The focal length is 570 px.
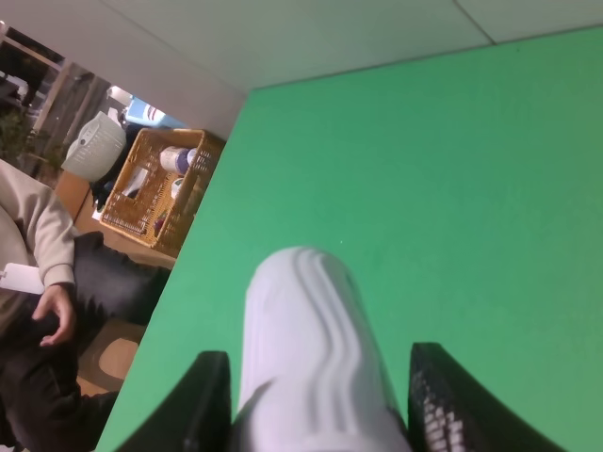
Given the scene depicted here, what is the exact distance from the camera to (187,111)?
1029mm

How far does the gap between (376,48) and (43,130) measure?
3894 mm

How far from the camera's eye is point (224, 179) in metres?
0.733

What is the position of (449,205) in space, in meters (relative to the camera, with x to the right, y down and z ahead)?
(0.114, -0.017, 0.432)

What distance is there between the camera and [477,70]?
1.546 ft

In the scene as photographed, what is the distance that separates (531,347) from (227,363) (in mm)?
280

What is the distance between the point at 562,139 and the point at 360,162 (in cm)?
19.3

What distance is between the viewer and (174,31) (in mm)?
678

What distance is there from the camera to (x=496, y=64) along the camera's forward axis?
0.457 m

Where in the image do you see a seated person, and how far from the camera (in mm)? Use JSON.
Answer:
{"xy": [33, 235], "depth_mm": 1468}

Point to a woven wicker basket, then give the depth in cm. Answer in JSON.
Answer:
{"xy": [155, 193], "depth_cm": 158.7}

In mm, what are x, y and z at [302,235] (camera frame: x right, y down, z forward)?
(4, 8, 556)

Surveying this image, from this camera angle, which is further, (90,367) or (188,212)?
(90,367)

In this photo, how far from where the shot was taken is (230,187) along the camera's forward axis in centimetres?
71.2

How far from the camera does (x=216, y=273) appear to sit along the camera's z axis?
2.129ft

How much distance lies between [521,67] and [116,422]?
1.875 ft

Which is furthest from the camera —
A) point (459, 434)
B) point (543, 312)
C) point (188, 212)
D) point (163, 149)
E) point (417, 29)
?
point (163, 149)

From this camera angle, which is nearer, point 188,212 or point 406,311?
point 406,311

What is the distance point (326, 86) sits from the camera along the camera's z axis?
0.641 m
